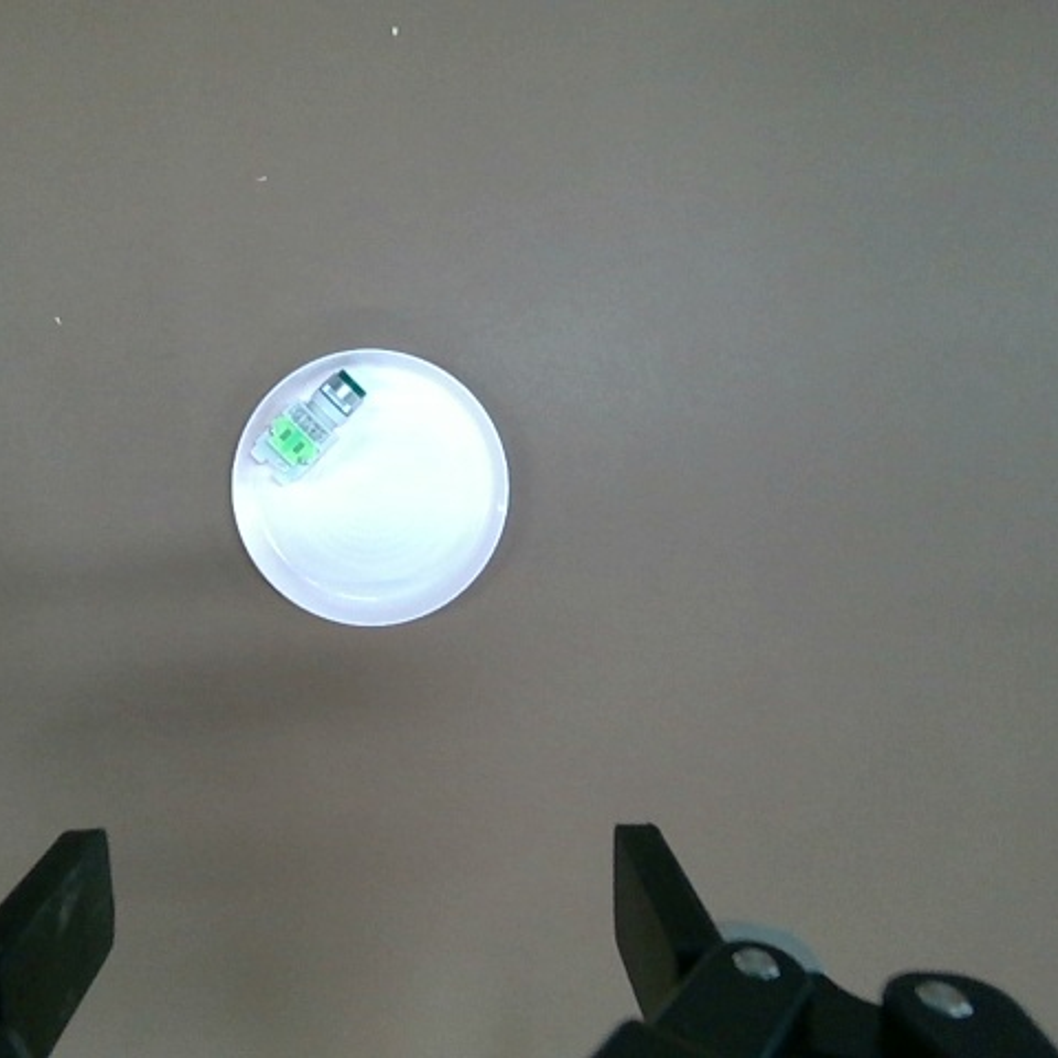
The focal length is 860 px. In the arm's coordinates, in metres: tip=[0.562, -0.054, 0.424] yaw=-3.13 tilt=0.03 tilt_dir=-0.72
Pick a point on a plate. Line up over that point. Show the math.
Plate: at (378, 538)
Spot straight below the gripper: (412, 560)
Offset right in the image ≈ -0.024 m
Offset up in the image ≈ 0.014 m
Image right, in the arm's axes = (cos(yaw), sin(yaw)) = (cos(-3.13), sin(-3.13)) = (-1.000, -0.012)
Image up, in the arm's axes = (-sin(yaw), cos(yaw)) = (0.012, -1.000)
Move = offset right × image right + offset up × image up = -0.024 × (-1.000, -0.012) + 0.014 × (0.012, -1.000) = (0.024, -0.014) m
New position = tip + move = (0.562, -0.054) + (0.024, -0.014) = (0.586, -0.068) m
Length of the move = √(0.024² + (-0.014)²) = 0.028 m
Lined up to begin with (within 0.02 m)? 0.028 ≥ 0.02, so no
